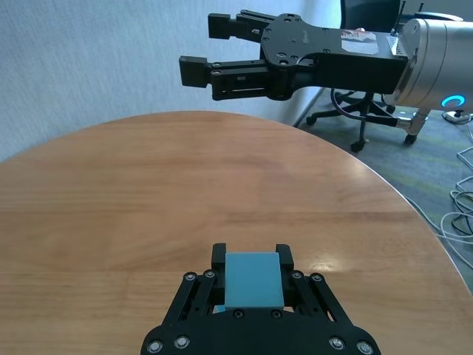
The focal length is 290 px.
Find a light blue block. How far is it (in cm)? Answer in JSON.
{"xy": [253, 286], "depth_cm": 14.0}
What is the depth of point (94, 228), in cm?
32.2
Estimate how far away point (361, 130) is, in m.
1.680
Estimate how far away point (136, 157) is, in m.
0.414
